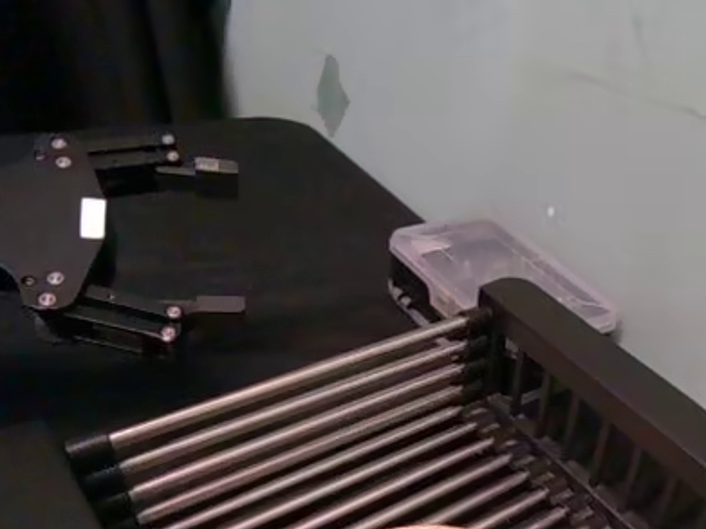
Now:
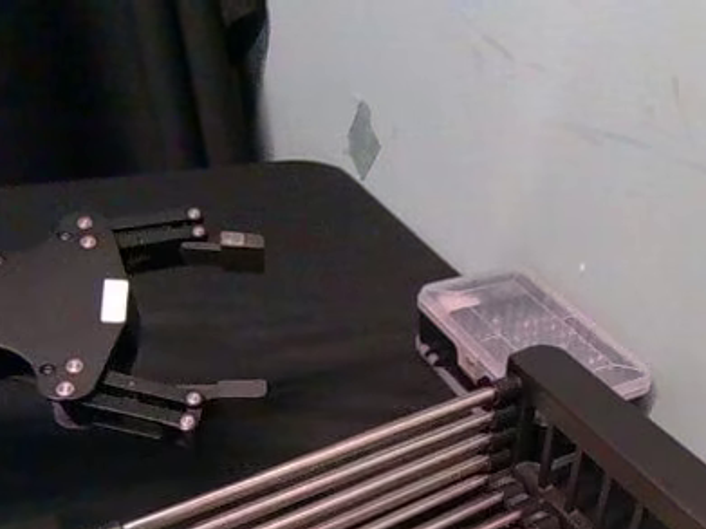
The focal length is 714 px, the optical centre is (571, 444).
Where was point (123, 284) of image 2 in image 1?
[101, 203]
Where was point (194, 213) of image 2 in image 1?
[167, 139]
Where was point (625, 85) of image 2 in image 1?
[590, 26]
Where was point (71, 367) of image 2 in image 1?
[52, 279]
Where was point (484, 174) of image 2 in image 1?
[453, 122]
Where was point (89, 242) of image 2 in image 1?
[64, 163]
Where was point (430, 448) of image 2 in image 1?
[405, 376]
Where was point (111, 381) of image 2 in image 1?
[91, 294]
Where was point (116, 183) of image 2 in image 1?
[78, 135]
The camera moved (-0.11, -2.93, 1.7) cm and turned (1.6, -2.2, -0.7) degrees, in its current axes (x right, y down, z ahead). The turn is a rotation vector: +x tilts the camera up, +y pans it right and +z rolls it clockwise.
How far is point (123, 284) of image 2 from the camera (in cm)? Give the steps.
Same point in image 1: (101, 203)
Lens distortion: small
Corrected for the turn = (101, 203) rotated by (-1.6, 2.2, 0.7) degrees = (146, 225)
Shift in y = 225 − 284 = -59 px
Pixels from centre = 225 − 444 = -219 px
Depth = (focal length × move down − pixels from centre × move ahead) / shift = (714 × (-2.93) − (-219) × 1.7) / (-59) = (-2092.02 − (-372.3)) / (-59) = -1719.72 / (-59) = 29.1 cm
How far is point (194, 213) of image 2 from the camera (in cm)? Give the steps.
Same point in image 1: (167, 139)
Lens distortion: small
Corrected for the turn = (167, 139) rotated by (-1.6, 2.2, 0.7) degrees = (210, 164)
Shift in y = 164 − 213 = -49 px
Pixels from centre = 164 − 444 = -280 px
Depth = (focal length × move down − pixels from centre × move ahead) / shift = (714 × (-2.93) − (-280) × 1.7) / (-49) = (-2092.02 − (-476)) / (-49) = -1616.02 / (-49) = 33.0 cm
